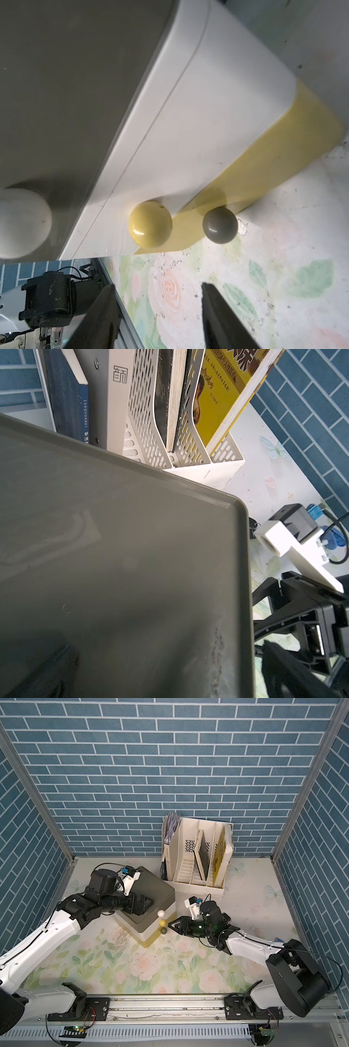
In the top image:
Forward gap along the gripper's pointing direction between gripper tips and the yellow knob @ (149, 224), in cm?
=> Approximately 3.3 cm.
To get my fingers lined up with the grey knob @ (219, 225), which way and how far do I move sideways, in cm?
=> 5.2 cm to the right.
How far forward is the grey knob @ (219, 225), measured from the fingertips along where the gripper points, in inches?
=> Approximately 2.5 in.
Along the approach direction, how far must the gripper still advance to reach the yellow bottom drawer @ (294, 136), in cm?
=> Approximately 4.8 cm.
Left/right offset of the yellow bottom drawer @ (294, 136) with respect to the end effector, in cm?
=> 7.9 cm to the right.
